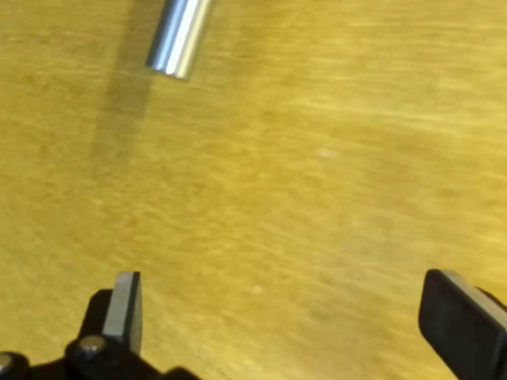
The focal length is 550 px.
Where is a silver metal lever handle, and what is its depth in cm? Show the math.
Pixel: (183, 16)
Endpoints: (164, 3), (208, 18)
Span in pixels = √((208 − 164)² + (18 − 3)²) = 46 px
Real span ≈ 1.8 cm
Distance from the camera = focal length × real span ÷ span in pixels = 550 × 1.8 ÷ 46 = 21.5 cm
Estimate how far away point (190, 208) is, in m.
0.284
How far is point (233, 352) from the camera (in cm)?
25.5
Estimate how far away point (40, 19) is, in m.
0.418
